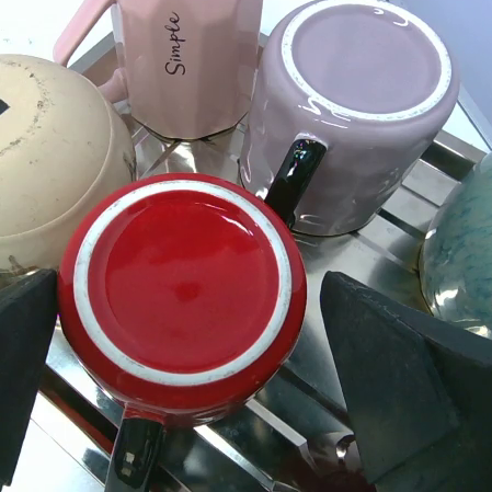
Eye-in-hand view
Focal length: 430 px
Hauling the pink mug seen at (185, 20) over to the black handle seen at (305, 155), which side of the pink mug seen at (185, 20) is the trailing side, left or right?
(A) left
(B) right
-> A
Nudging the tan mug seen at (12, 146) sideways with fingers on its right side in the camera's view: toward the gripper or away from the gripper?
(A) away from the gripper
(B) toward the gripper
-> A
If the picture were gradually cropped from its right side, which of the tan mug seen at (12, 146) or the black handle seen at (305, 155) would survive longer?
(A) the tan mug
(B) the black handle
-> A
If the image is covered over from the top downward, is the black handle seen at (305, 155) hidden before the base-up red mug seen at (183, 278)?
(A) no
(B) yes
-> B
